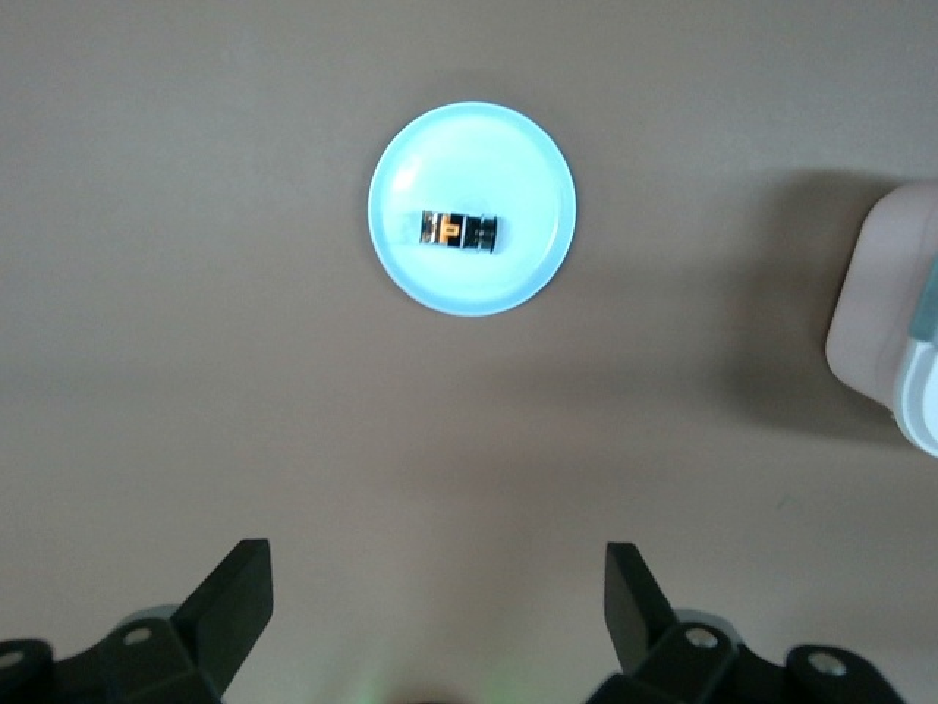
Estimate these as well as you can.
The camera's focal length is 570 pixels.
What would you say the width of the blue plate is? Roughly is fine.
186 millimeters.
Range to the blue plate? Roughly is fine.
510 millimeters.
